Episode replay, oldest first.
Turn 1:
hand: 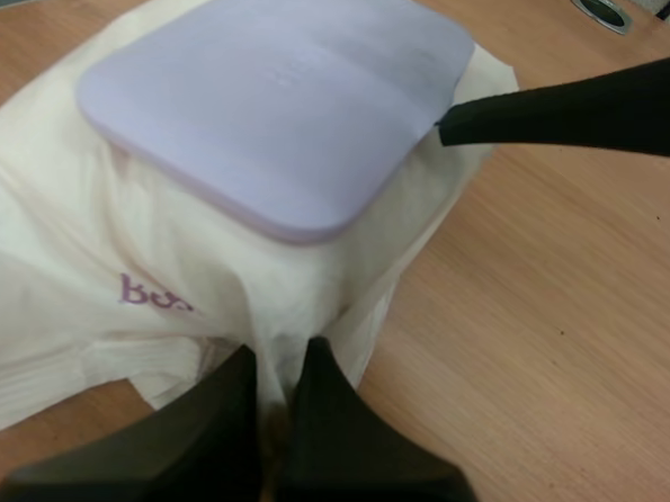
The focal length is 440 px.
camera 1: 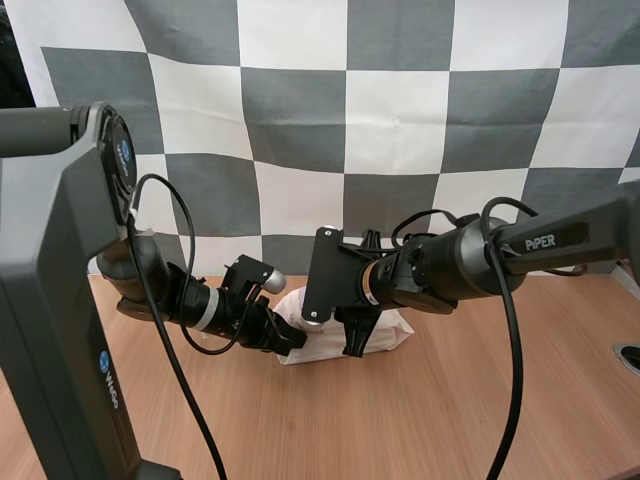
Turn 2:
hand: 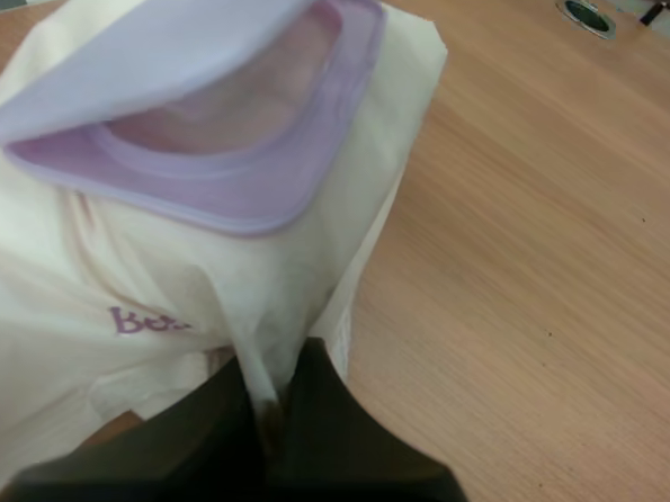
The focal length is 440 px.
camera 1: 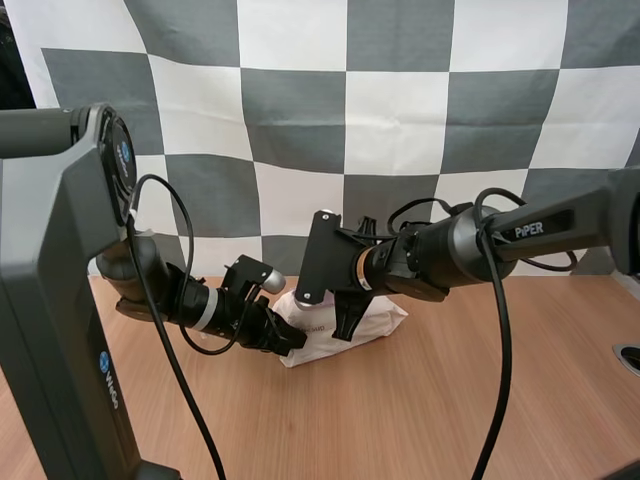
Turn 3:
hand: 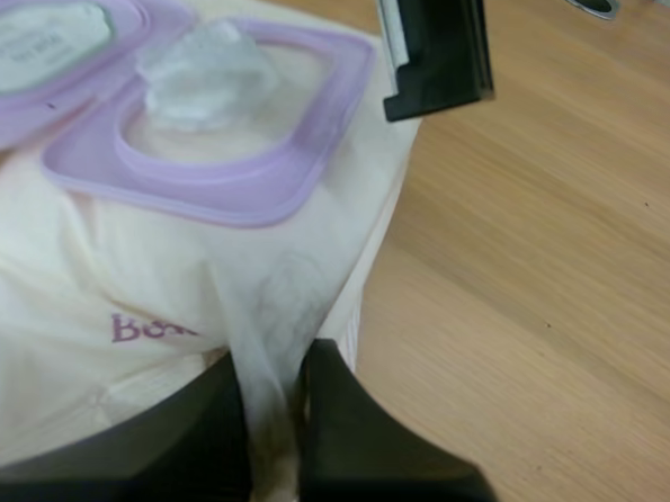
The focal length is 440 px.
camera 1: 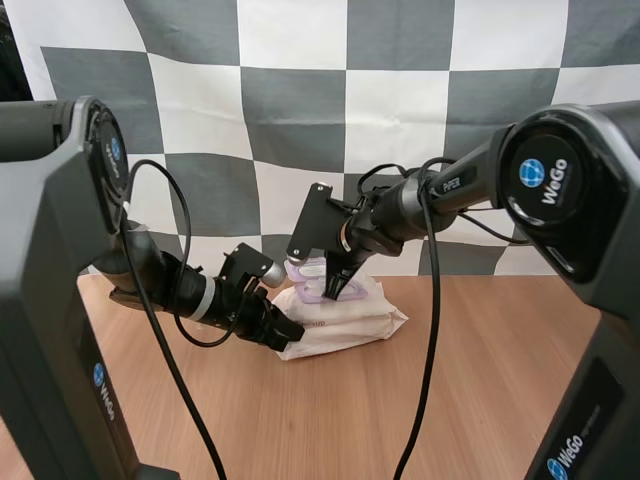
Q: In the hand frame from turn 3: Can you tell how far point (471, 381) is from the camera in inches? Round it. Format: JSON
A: {"estimate_in": 8}
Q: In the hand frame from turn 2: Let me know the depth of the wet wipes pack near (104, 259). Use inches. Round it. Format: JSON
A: {"estimate_in": 5}
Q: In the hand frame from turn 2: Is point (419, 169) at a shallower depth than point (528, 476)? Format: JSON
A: {"estimate": false}
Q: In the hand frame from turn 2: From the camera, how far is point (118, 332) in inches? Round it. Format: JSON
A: {"estimate_in": 5}
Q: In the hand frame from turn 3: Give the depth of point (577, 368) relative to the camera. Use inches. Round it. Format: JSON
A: {"estimate_in": 8}
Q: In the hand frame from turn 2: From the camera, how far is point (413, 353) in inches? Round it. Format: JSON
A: {"estimate_in": 7}
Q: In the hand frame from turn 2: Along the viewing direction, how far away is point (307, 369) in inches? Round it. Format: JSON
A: {"estimate_in": 4}
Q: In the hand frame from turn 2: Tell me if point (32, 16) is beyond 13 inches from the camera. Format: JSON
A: {"estimate": false}
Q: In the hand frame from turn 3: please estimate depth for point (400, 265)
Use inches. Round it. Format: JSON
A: {"estimate_in": 9}
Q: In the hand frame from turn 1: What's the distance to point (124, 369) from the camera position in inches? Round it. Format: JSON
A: {"estimate_in": 5}
